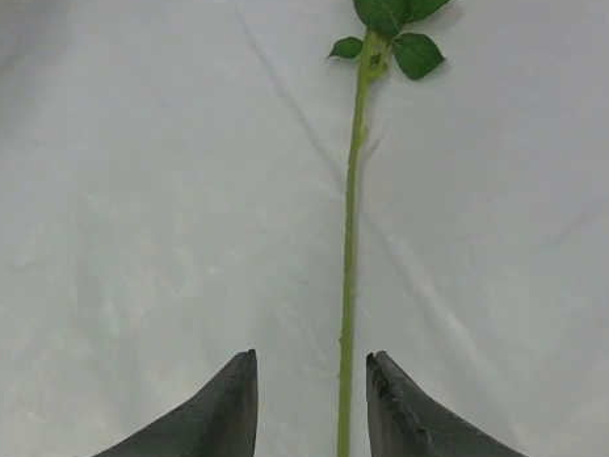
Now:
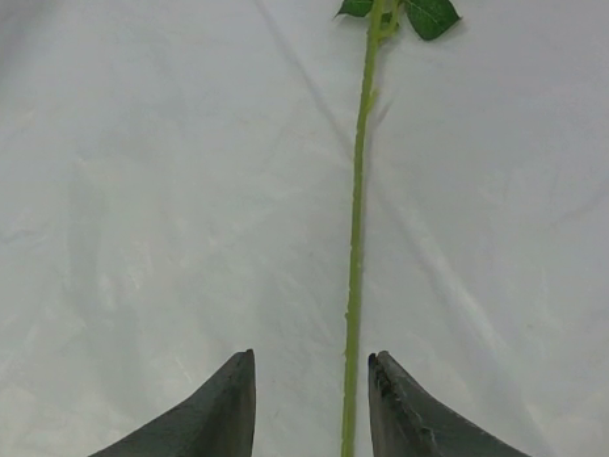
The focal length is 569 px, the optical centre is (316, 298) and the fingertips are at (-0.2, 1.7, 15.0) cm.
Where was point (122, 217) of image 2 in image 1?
[127, 248]
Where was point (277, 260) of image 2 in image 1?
[274, 288]
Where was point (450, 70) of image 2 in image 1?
[436, 107]
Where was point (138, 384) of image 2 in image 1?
[142, 405]
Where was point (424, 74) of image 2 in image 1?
[411, 111]
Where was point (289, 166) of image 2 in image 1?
[284, 198]
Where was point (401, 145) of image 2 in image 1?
[390, 177]
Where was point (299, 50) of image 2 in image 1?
[294, 89]
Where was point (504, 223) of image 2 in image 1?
[488, 251]
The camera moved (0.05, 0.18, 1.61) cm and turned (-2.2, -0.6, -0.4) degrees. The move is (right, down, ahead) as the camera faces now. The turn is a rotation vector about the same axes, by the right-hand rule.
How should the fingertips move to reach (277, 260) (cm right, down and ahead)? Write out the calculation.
Same point in image 1: (274, 288)
Lens distortion: small
Corrected for the turn = (274, 288) rotated by (2.2, 0.6, 0.4) degrees = (280, 266)
Parallax in y = 266 − 260 = 6 px, too small to triangulate
Depth ≈ 30.1 cm
Right of the camera = (x − centre x) × depth / focal length = (277 − 316) × 30.1 / 569 = -2.1 cm
Down from the camera = (y − centre y) × depth / focal length = (260 − 298) × 30.1 / 569 = -2.0 cm
From the fingertips = (right, down, depth) − fingertips = (-2.1, -2.0, 30.1) − (-0.2, 1.7, 15.0) = (-1.9, -3.7, 15.1) cm
Between the fingers? no
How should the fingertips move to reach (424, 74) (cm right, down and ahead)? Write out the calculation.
Same point in image 1: (411, 111)
Lens distortion: small
Corrected for the turn = (411, 111) rotated by (2.2, 0.6, 0.4) degrees = (420, 87)
Parallax in y = 87 − 74 = 13 px
Pixels from centre = 87 − 298 = -211 px
Depth = (focal length × move down − pixels from centre × move ahead) / parallax = (569 × 0.18 − (-211) × 1.61) / 13 = (102.42 − (-339.71)) / 13 = 442.13 / 13 = 34.0 cm
Right of the camera = (x − centre x) × depth / focal length = (424 − 316) × 34.0 / 569 = 6.5 cm
Down from the camera = (y − centre y) × depth / focal length = (74 − 298) × 34.0 / 569 = -13.4 cm
From the fingertips = (right, down, depth) − fingertips = (6.5, -13.4, 34.0) − (-0.2, 1.7, 15.0) = (6.7, -15.1, 19.0) cm
Between the fingers? no
